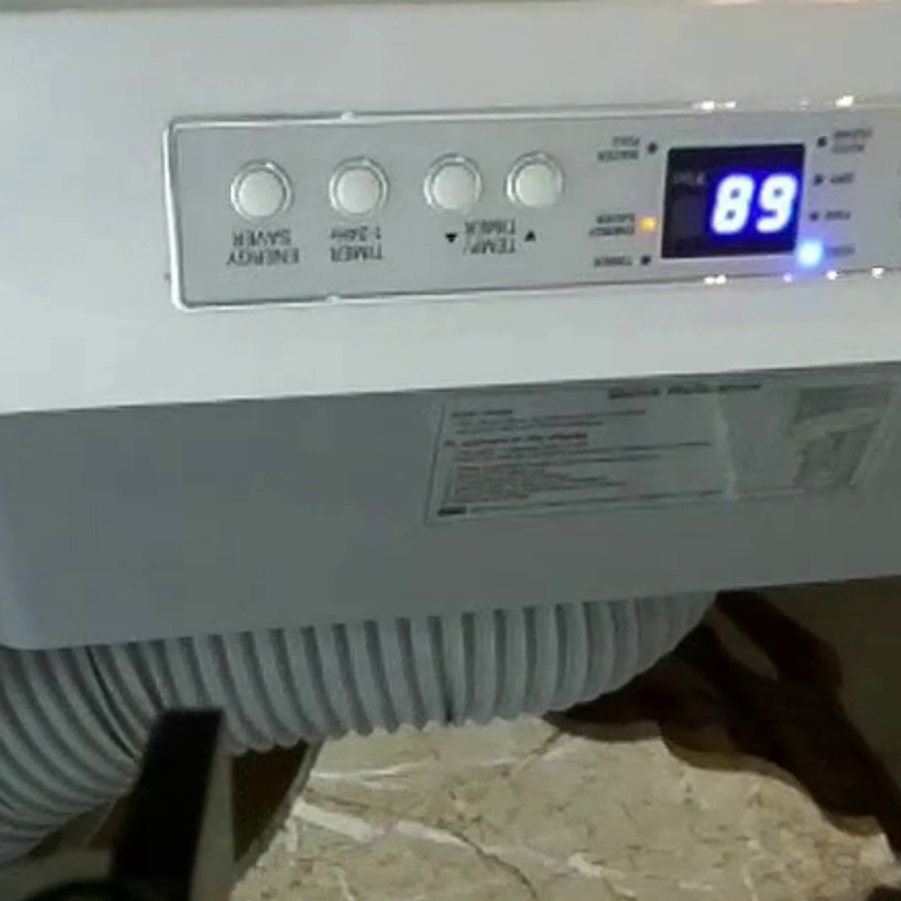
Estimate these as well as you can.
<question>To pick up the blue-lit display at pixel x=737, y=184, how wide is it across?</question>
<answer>About 3.9 centimetres.</answer>
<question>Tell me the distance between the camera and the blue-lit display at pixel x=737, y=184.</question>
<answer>About 41.7 centimetres.</answer>
